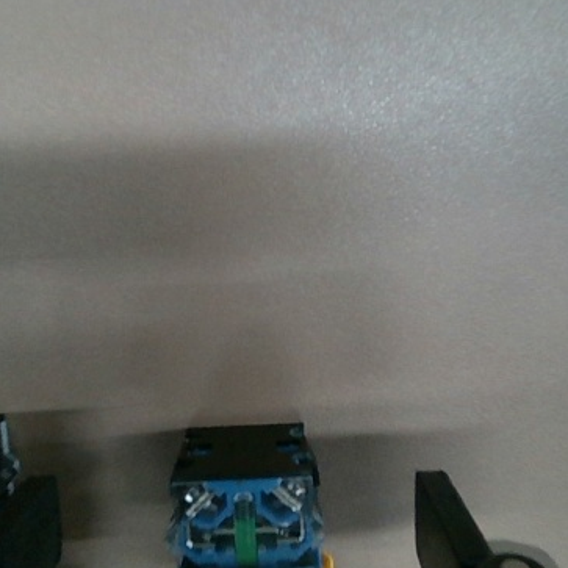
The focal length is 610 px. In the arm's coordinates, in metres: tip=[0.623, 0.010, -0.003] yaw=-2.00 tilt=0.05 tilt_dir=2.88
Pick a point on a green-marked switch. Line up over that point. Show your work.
Green-marked switch: at (243, 528)
Where the gripper would land: (237, 484)
Error right in the picture ≈ 0.003 m
Error up in the picture ≈ 0.001 m
Picture right, in the arm's axes = (cos(yaw), sin(yaw)) = (cos(-2.00), sin(-2.00)) = (-0.416, -0.909)
Picture up, in the arm's axes = (-sin(yaw), cos(yaw)) = (0.909, -0.416)
Move = error right * picture right + error up * picture up = 0.003 * (-0.416, -0.909) + 0.001 * (0.909, -0.416) = (0.000, -0.003) m
Goal = tip + move = (0.623, 0.010) + (0.000, -0.003) = (0.623, 0.007) m
Distance to move = sqrt(0.000^2 + (-0.003)^2) = 0.003 m
Lined up to begin with (within 0.02 m)? 0.003 < 0.02, so yes
